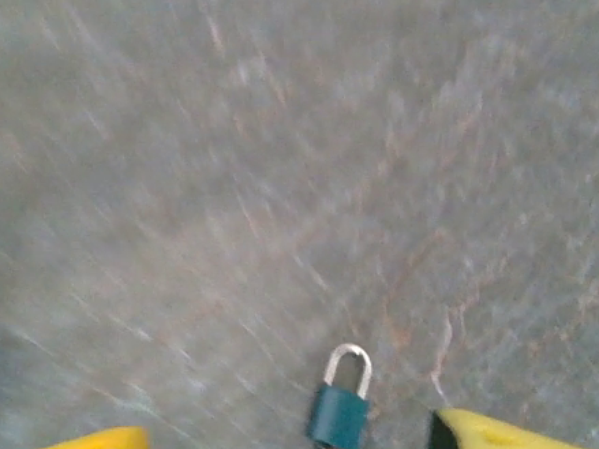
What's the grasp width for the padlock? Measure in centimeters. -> That'd be about 2 cm.
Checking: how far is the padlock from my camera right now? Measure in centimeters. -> The camera is 24 cm from the padlock.
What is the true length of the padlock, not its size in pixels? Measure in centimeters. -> Around 5 cm long.
